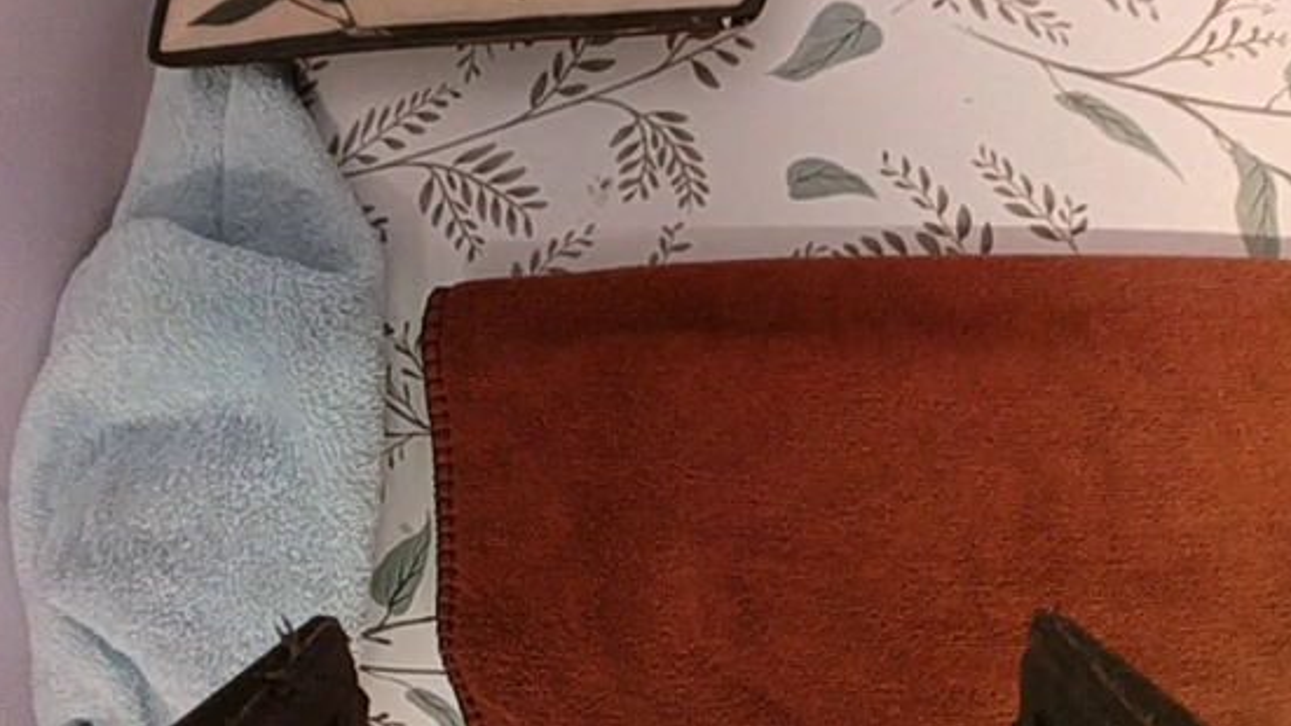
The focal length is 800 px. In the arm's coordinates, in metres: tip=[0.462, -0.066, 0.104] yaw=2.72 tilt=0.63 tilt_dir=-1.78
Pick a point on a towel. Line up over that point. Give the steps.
Towel: at (195, 464)
Where the gripper would land: (748, 545)
Gap right in the picture ~ -0.148 m
Gap up in the picture ~ 0.013 m
Picture right, in the arm's axes = (cos(yaw), sin(yaw)) = (cos(2.72), sin(2.72)) = (-0.912, 0.409)
Picture up, in the arm's axes = (-sin(yaw), cos(yaw)) = (-0.409, -0.912)
Move = gap right * picture right + gap up * picture up = -0.148 * (-0.912, 0.409) + 0.013 * (-0.409, -0.912) = (0.130, -0.072) m
Goal = tip + move = (0.462, -0.066) + (0.130, -0.072) = (0.592, -0.138) m
Length of the move = sqrt(0.130**2 + (-0.072)**2) = 0.149 m
Lined up to begin with (within 0.02 m)? 0.149 >= 0.02, so no
